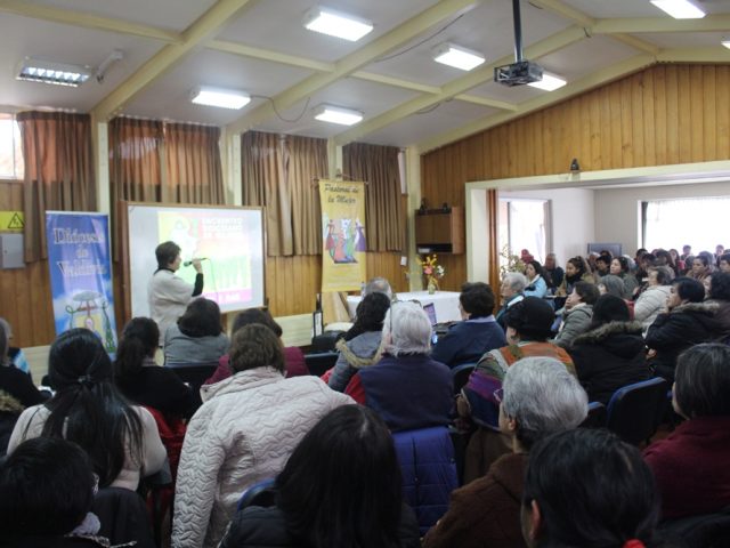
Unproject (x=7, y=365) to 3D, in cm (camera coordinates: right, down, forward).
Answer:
(-147, 38, 258)

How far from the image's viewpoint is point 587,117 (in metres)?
8.27

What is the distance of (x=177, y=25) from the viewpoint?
16.6ft

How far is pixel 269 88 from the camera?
671 centimetres

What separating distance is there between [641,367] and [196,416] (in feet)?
7.46

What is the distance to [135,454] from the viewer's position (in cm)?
204

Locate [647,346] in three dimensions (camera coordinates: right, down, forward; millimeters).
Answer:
(1802, 462, 4008)

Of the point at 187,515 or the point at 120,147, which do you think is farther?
the point at 120,147

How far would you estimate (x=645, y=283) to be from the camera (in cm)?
720

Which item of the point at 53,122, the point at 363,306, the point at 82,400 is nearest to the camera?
the point at 82,400

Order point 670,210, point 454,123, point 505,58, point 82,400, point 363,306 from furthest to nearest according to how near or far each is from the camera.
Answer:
point 670,210
point 454,123
point 505,58
point 363,306
point 82,400

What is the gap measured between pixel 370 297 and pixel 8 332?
170 centimetres

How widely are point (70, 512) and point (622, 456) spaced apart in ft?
3.45

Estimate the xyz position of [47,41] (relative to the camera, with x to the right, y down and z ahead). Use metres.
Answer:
(-2.47, -1.80, 4.88)

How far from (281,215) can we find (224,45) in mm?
2818

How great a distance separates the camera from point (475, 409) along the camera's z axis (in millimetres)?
2594

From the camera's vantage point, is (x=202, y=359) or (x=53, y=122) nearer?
(x=202, y=359)

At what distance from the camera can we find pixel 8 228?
5.83 metres

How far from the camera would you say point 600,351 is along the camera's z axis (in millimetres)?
3164

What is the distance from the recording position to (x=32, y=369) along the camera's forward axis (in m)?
5.96

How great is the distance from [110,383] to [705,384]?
1.88 metres

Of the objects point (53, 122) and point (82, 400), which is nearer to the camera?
point (82, 400)

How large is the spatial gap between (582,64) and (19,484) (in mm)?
7752
